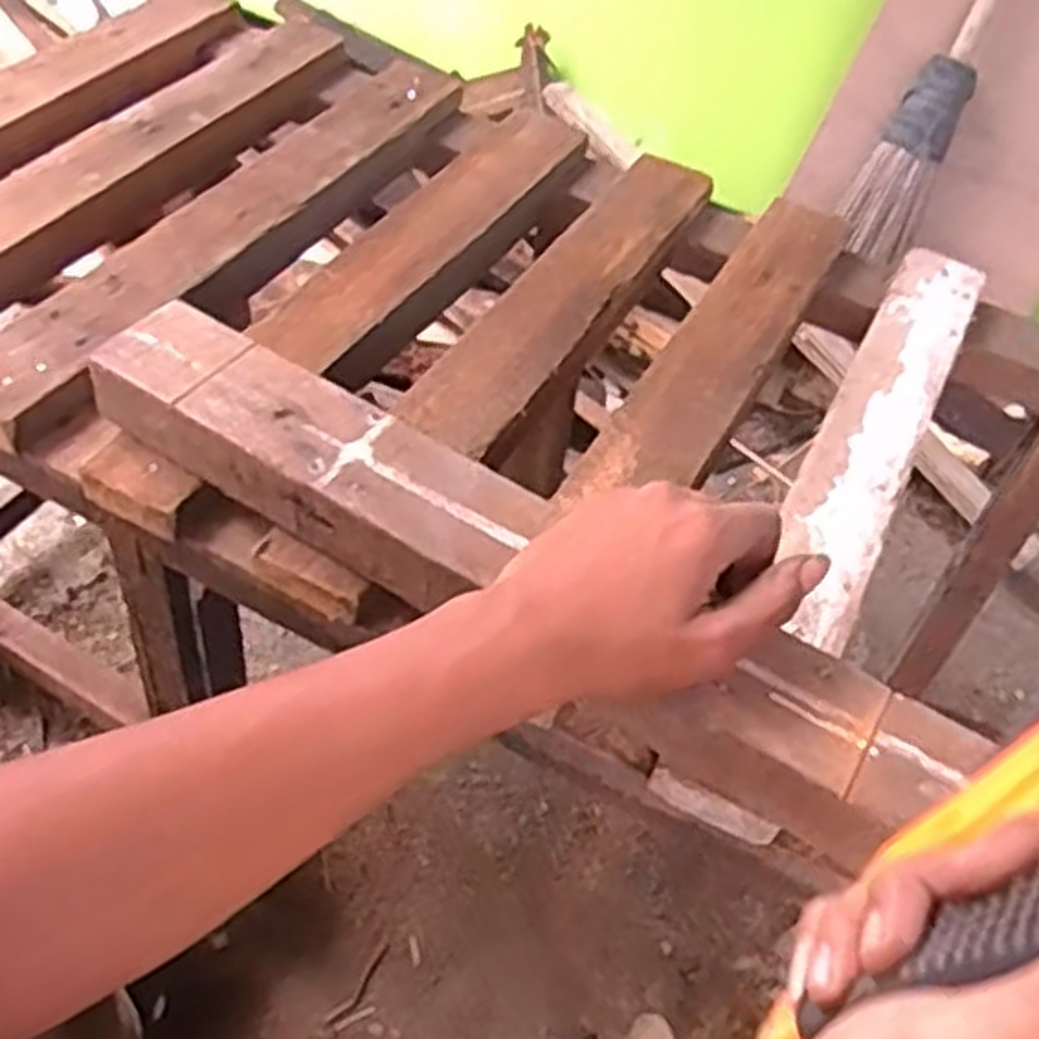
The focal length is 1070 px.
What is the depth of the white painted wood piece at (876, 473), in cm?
61.6
